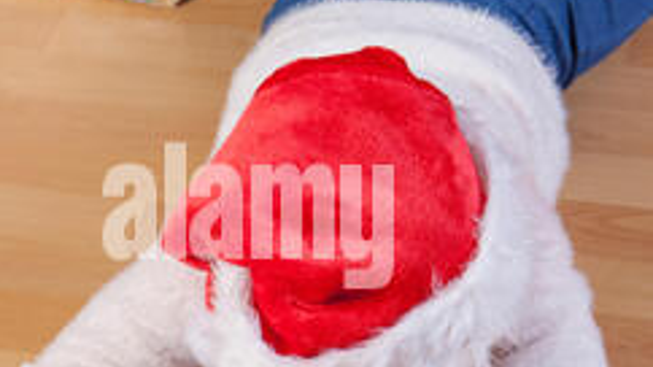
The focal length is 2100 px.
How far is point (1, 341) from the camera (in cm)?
151.9
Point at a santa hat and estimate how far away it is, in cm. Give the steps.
Pixel: (338, 147)
Endpoints: (211, 298), (441, 93)
Span in the image = sqrt((441 - 211)^2 + (298 - 93)^2) = 308 px
Actual span ≈ 17.6 cm
Distance = focal length * actual span / span in the image = 2100 * 17.6 / 308 = 120.0 cm
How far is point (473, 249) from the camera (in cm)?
122.0
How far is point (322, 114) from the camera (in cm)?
121.3
